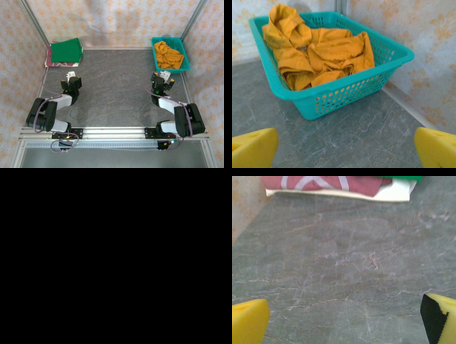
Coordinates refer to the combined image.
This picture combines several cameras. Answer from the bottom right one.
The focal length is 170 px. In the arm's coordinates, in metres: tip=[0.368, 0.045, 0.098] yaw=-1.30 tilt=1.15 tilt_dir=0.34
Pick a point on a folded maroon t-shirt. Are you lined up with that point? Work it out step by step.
Folded maroon t-shirt: pixel (331, 179)
Going straight down, the gripper lands at: (359, 335)
Gap right in the image ≈ -0.027 m
Gap up in the image ≈ 0.208 m
Image right, in the arm's axes = (cos(yaw), sin(yaw)) = (cos(-1.30), sin(-1.30)) = (0.267, -0.964)
Image up, in the arm's axes = (-sin(yaw), cos(yaw)) = (0.964, 0.267)
Move = gap right × image right + gap up × image up = -0.027 × (0.267, -0.964) + 0.208 × (0.964, 0.267) = (0.193, 0.082) m
Target = tip + move = (0.368, 0.045) + (0.193, 0.082) = (0.561, 0.127) m
Distance to move = √(0.193² + 0.082²) = 0.210 m
Lined up (within 0.02 m)? 0.210 ≥ 0.02, so no
